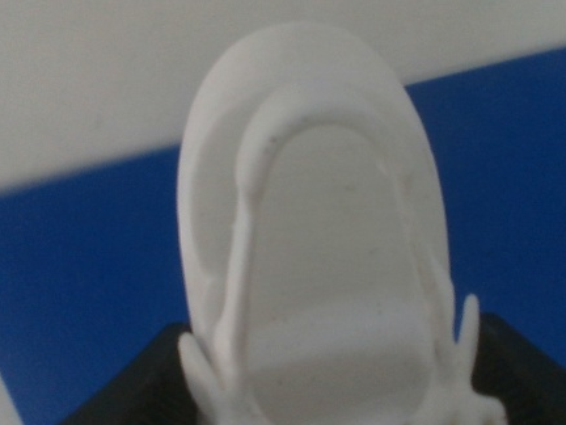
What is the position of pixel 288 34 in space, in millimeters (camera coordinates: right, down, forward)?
(2, -46, 154)

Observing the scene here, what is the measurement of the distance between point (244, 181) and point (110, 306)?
8.1 cm

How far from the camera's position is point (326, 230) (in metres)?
0.10

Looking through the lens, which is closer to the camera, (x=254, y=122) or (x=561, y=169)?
(x=254, y=122)

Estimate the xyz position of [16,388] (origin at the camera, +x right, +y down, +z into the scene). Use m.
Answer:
(-0.075, 0.050, 0.173)

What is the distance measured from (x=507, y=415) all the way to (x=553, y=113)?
94mm

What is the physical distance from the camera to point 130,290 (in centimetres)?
16.6

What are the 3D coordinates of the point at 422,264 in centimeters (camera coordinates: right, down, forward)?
(4.0, 1.5, 16.8)

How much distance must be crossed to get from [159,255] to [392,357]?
0.09 metres

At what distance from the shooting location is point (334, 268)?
100 millimetres

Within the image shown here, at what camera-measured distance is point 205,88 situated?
0.16m

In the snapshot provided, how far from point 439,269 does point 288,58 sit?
7.2cm

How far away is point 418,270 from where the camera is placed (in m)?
0.17

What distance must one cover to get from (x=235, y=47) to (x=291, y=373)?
0.09 m

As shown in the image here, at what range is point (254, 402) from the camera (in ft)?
0.31

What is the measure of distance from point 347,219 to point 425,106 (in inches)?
2.73

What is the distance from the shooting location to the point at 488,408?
103mm

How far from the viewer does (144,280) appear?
16.5 cm

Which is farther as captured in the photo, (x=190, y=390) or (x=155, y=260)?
(x=155, y=260)

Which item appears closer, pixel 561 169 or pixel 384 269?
pixel 384 269

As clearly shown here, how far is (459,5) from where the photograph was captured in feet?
0.51
